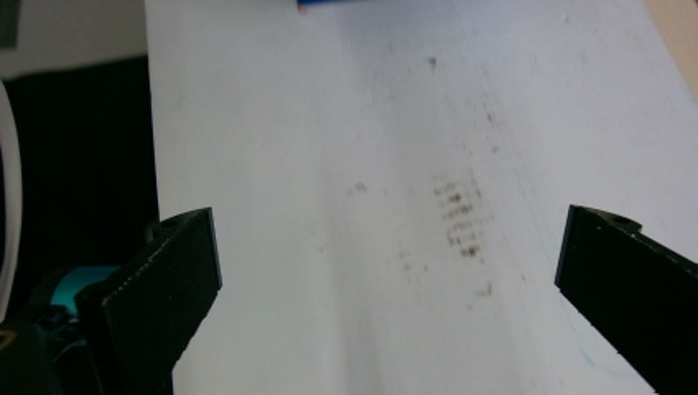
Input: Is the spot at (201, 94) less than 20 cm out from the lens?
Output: No
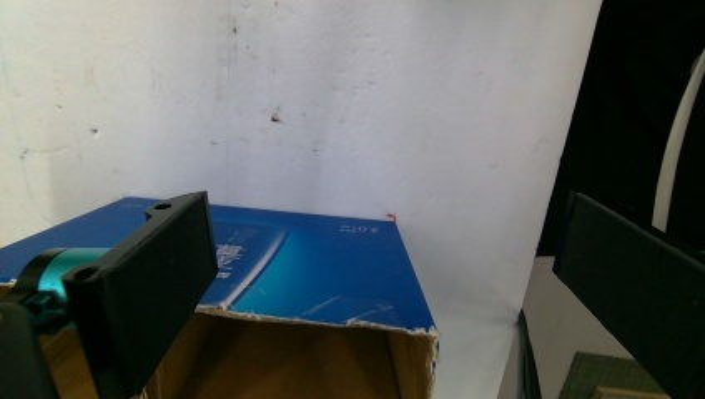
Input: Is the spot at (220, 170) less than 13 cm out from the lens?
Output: No
